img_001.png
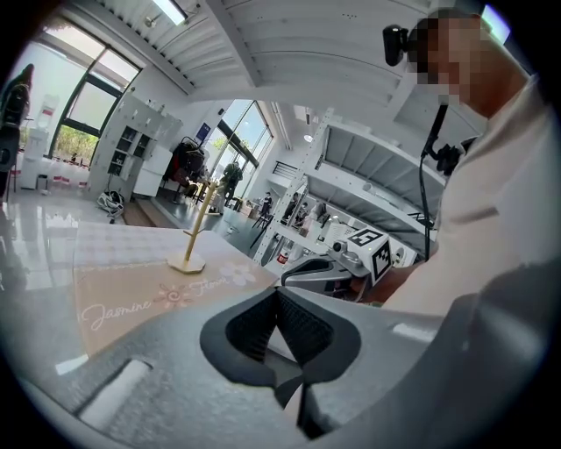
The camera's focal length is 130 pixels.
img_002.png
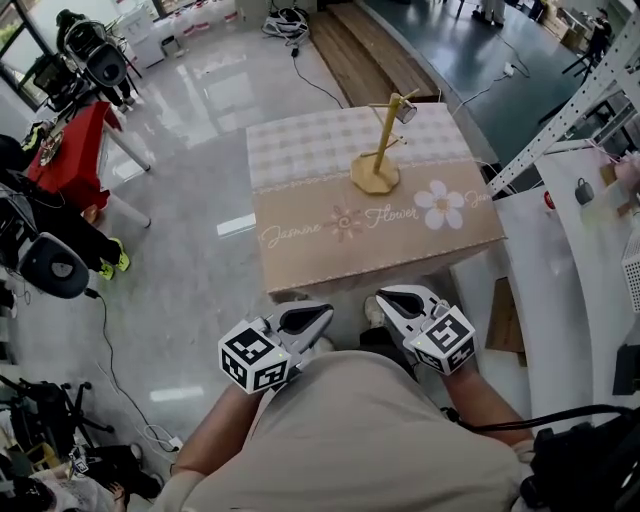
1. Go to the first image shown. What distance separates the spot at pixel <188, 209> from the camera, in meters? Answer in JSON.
{"answer_m": 2.78}
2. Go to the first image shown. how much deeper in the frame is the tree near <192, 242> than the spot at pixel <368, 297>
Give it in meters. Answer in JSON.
{"answer_m": 0.24}
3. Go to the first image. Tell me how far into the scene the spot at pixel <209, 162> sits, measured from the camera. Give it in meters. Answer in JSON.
{"answer_m": 3.89}
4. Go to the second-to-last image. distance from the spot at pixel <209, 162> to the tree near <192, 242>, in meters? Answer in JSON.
{"answer_m": 4.49}
